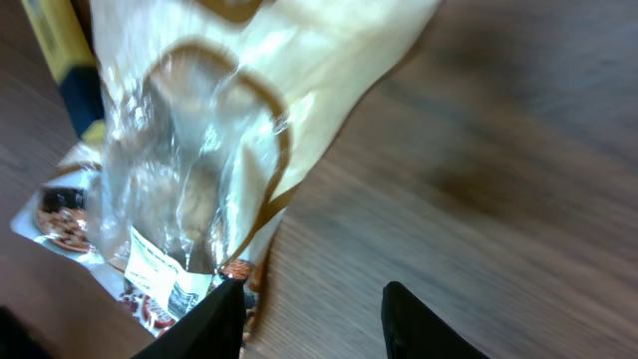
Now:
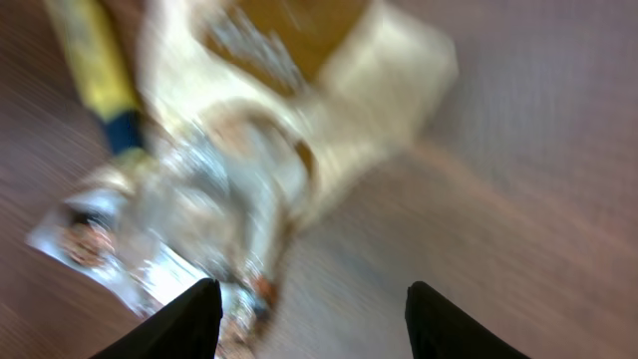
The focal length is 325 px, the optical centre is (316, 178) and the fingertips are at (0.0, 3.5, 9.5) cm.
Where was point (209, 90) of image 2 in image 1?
[153, 33]
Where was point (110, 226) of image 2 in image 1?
[86, 207]
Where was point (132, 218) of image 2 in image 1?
[99, 195]
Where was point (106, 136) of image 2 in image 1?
[66, 107]
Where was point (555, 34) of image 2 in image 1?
out of view
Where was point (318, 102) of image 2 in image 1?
[265, 12]
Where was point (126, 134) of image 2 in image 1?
[90, 105]
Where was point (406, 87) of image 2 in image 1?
out of view
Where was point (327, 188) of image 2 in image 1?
[301, 127]
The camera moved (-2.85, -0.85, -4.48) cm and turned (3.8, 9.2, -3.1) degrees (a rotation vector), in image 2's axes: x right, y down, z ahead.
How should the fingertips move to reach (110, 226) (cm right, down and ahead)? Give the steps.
Match in image 1: (86, 207)
Lens distortion: small
With the camera's turn undone = (86, 207) rotated by (-3.8, -9.2, 3.1) degrees = (-8, 219)
Parallax in x = -8 - 110 = -118 px
Pixels from centre = -8 - 316 = -324 px
Depth = (focal length · move right - pixels from centre · move ahead) / parallax = (325 · (-2.85) - (-324) · (-4.48)) / (-118) = (-926.25 - 1451.52) / (-118) = -2377.77 / (-118) = 20.2 cm
Right of the camera ≈ -13.0 cm
Down from the camera ≈ 3.1 cm
Offset = (right, down, depth) - fingertips = (-13.0, 3.1, 20.2) - (0.0, 3.5, 9.5) = (-13.0, -0.4, 10.7) cm
Between the fingers? no
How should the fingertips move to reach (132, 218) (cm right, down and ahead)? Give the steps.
Match in image 1: (99, 195)
Lens distortion: small
With the camera's turn undone = (99, 195) rotated by (-3.8, -9.2, 3.1) degrees = (11, 206)
Parallax in x = 11 - 132 = -121 px
Pixels from centre = 11 - 316 = -305 px
Depth = (focal length · move right - pixels from centre · move ahead) / parallax = (325 · (-2.85) - (-305) · (-4.48)) / (-121) = (-926.25 - 1366.4) / (-121) = -2292.65 / (-121) = 18.9 cm
Right of the camera ≈ -10.8 cm
Down from the camera ≈ 2.4 cm
Offset = (right, down, depth) - fingertips = (-10.8, 2.4, 18.9) - (0.0, 3.5, 9.5) = (-10.8, -1.1, 9.4) cm
Between the fingers? no
